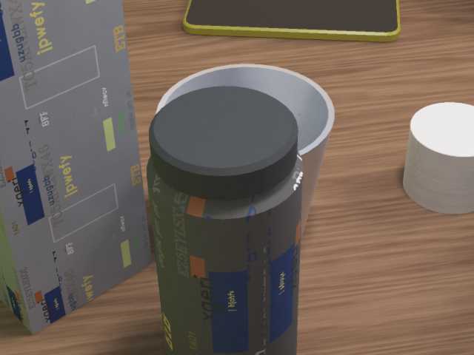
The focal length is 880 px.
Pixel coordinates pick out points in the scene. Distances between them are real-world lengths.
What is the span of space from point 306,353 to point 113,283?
105 mm

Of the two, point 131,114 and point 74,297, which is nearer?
point 131,114

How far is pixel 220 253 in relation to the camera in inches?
12.84

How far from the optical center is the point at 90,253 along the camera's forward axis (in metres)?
0.42

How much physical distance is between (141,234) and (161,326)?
0.05 meters

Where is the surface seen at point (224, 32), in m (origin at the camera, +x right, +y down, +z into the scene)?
(-0.009, -0.104, 0.635)

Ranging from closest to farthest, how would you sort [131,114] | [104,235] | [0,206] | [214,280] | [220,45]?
1. [214,280]
2. [0,206]
3. [131,114]
4. [104,235]
5. [220,45]

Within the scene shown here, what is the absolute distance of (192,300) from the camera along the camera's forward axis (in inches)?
13.67

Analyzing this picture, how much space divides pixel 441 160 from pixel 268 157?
18.2cm

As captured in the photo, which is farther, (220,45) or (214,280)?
(220,45)

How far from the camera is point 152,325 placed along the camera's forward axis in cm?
42.8

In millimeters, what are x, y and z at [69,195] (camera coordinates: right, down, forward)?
(-75, 8, 396)

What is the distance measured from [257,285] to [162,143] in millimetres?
68

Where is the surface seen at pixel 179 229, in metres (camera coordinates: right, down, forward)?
(-0.021, 0.019, 0.325)

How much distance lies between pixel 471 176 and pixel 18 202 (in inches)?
9.31

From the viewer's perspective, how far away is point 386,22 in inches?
24.91

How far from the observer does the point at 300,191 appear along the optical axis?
335 millimetres

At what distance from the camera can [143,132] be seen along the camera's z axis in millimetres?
550

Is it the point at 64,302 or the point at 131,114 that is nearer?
the point at 131,114

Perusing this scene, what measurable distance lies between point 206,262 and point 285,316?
0.05 metres

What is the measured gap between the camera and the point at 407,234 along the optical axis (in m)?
0.47

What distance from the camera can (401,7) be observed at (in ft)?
2.19

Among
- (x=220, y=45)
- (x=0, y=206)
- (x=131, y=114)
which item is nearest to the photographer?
(x=0, y=206)
